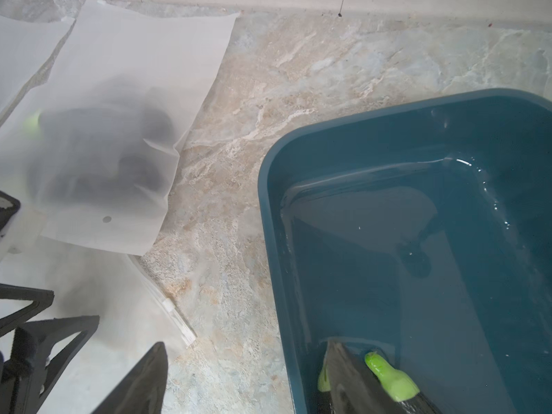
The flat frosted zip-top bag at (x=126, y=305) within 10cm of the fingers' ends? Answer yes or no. No.
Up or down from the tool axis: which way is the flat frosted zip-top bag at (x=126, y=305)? Down.
